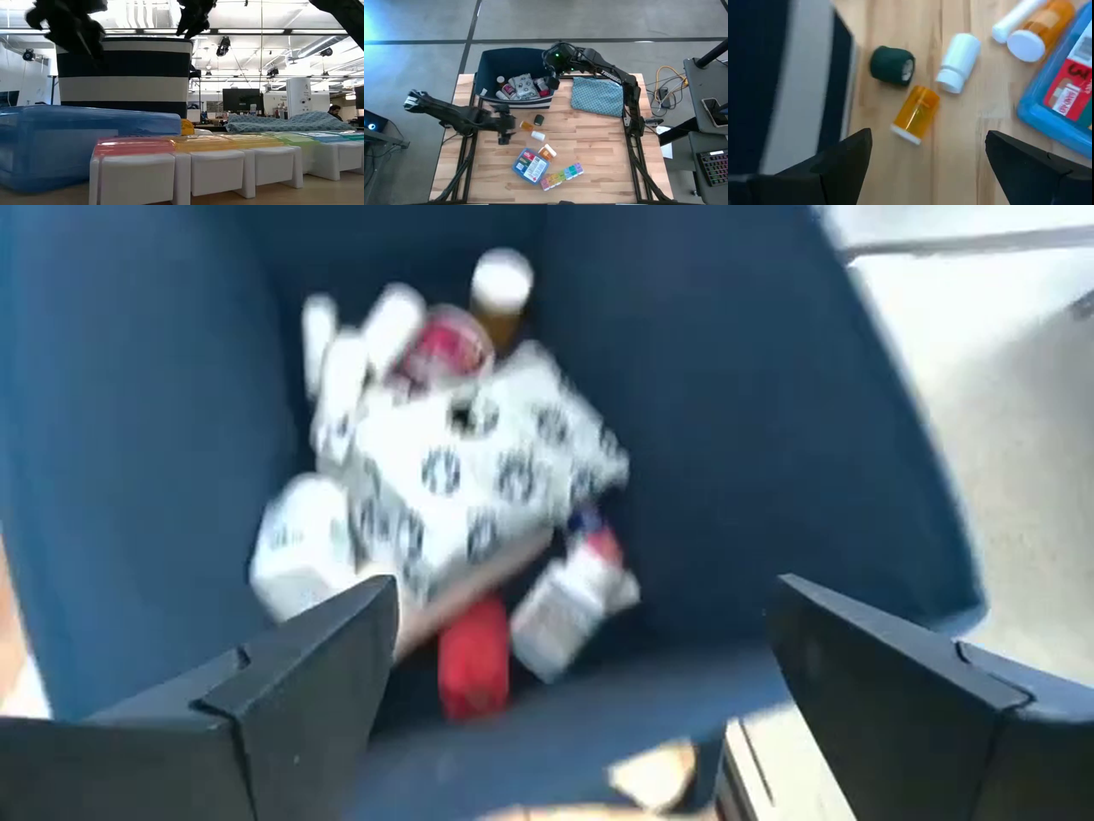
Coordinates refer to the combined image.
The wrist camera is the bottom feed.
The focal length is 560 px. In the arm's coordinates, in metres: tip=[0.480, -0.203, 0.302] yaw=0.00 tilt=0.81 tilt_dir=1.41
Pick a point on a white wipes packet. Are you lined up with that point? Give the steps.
White wipes packet: at (462, 462)
Going straight down, the gripper lands at: (498, 711)
Gap right in the image ≈ -0.030 m
Gap up in the image ≈ 0.146 m
Image right, in the arm's axes = (cos(yaw), sin(yaw)) = (cos(0.00), sin(0.00)) = (1.000, 0.000)
Image up, in the arm's axes = (-sin(yaw), cos(yaw)) = (0.000, 1.000)
Move = gap right * image right + gap up * image up = -0.030 * (1.000, 0.000) + 0.146 * (0.000, 1.000) = (-0.030, 0.146) m
Target = tip + move = (0.480, -0.203) + (-0.030, 0.146) = (0.450, -0.057) m
Distance to move = sqrt((-0.030)^2 + 0.146^2) = 0.149 m
Lined up (within 0.02 m)? 0.149 >= 0.02, so no
